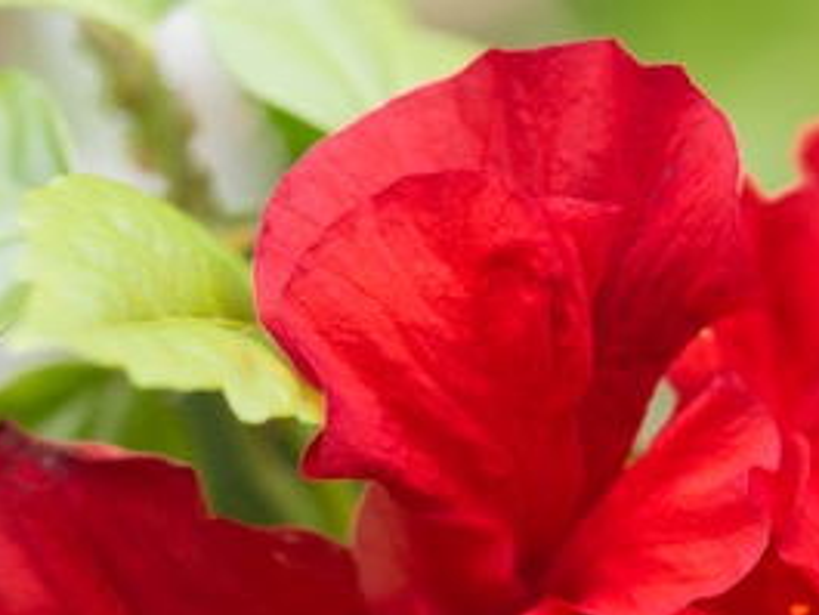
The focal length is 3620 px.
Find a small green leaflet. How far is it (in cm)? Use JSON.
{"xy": [149, 298], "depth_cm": 30.6}
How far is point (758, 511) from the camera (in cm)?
31.7
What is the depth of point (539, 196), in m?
0.32
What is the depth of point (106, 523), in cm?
32.2
